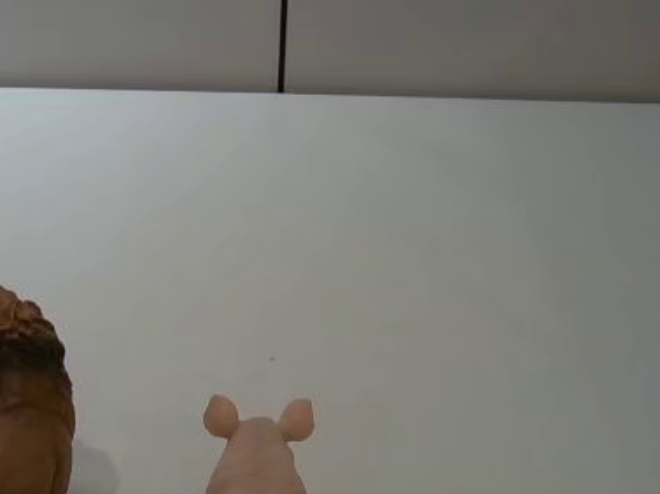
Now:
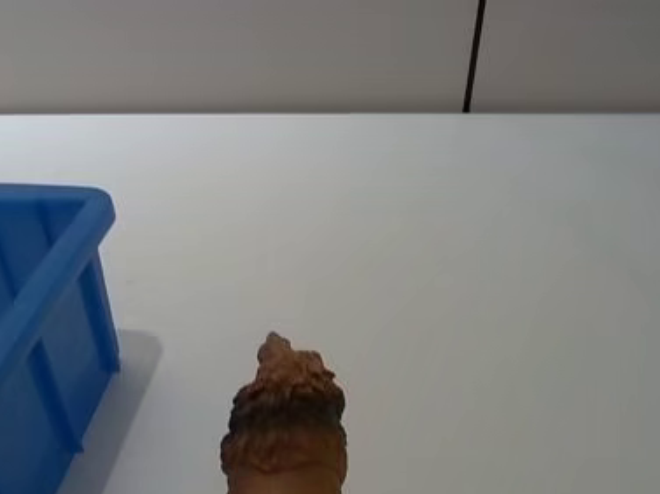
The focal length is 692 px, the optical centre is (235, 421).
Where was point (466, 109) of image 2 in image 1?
[279, 90]
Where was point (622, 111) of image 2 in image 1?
[417, 96]
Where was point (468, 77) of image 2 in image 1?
[279, 60]
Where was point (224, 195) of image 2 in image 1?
[32, 167]
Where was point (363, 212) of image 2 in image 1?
[165, 185]
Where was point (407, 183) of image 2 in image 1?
[210, 157]
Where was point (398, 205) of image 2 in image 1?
[199, 178]
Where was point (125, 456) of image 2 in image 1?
out of view
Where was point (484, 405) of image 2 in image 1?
[250, 359]
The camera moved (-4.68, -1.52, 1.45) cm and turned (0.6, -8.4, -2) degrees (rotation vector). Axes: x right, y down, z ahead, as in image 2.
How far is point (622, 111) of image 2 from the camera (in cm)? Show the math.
In image 1: (417, 96)
Lens distortion: small
Without the rotation = (417, 96) rotated by (-0.6, 8.4, 2) degrees = (541, 97)
Parallax in x = 541 - 622 = -81 px
Pixels from centre = 541 - 235 = 306 px
Depth = (focal length × move right - pixels from centre × move ahead) / parallax = (692 × (-4.68) - 306 × 1.45) / (-81) = (-3238.56 - 443.7) / (-81) = -3682.26 / (-81) = 45.5 cm
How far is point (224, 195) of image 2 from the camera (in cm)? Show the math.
In image 1: (32, 167)
Lens distortion: small
Without the rotation = (32, 167) rotated by (-0.6, 8.4, 2) degrees = (147, 178)
Parallax in x = 147 - 224 = -77 px
Pixels from centre = 147 - 235 = -88 px
Depth = (focal length × move right - pixels from centre × move ahead) / parallax = (692 × (-4.68) - (-88) × 1.45) / (-77) = (-3238.56 - (-127.6)) / (-77) = -3110.96 / (-77) = 40.4 cm
